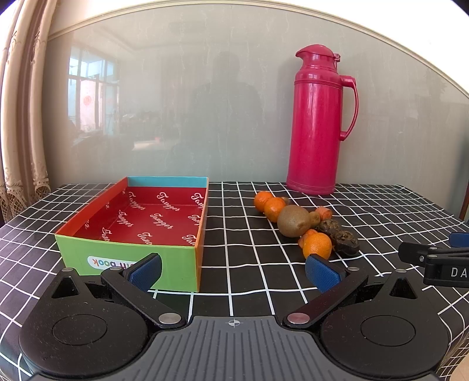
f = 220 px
If the centre marker had to be moved to sit on the tall pink thermos jug, should the marker go left or right?
A. right
B. left
Answer:
A
If pixels are streamed from the bottom row upward, does the kiwi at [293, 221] arrive after the tall pink thermos jug?
A. yes
B. no
Answer:
B
Dragging both straight at the camera, does the kiwi reach it after the tall pink thermos jug?
A. no
B. yes
Answer:
A
Does a rightward nudge carry the tall pink thermos jug away from the centre or toward the centre of the image?
A. toward the centre
B. away from the centre
Answer:
B
